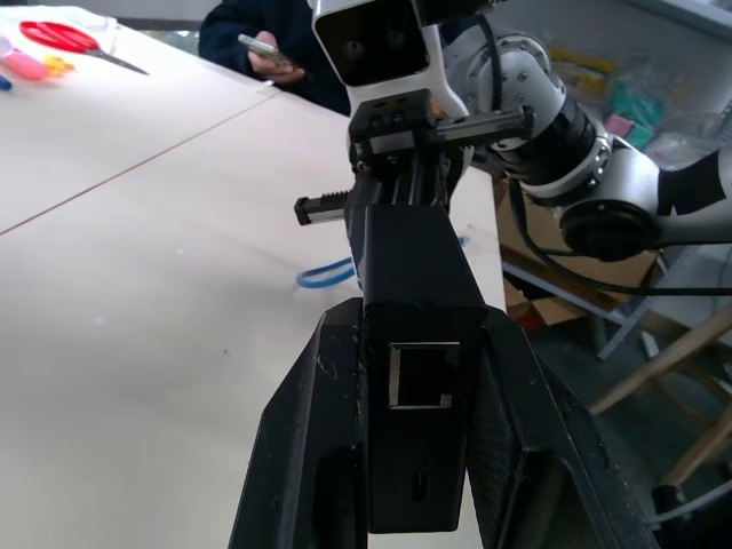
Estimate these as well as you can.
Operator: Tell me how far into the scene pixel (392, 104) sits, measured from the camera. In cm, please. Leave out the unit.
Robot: 19.6
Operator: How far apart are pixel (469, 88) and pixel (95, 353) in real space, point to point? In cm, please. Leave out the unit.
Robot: 26.1
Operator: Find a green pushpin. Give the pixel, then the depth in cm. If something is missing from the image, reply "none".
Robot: none
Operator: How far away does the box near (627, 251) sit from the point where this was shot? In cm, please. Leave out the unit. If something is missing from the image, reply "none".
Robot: 31.2
